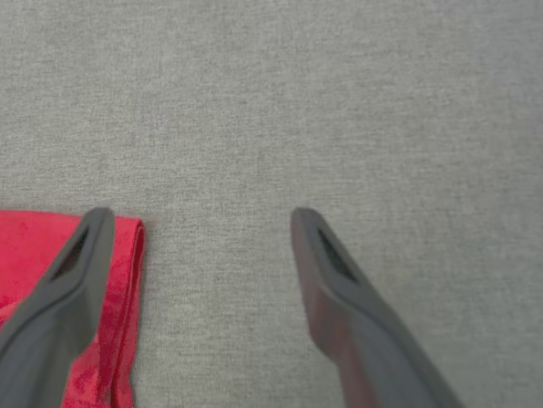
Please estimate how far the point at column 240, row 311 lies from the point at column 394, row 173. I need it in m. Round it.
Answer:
Roughly 0.10 metres.
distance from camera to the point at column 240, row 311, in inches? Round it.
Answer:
It's 8 inches away.
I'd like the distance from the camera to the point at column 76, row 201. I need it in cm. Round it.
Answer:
That's 22 centimetres.
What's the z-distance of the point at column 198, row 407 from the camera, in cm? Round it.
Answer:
Maybe 20 centimetres.
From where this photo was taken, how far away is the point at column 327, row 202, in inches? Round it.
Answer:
9 inches.
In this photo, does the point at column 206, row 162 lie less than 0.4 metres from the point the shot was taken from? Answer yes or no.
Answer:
Yes
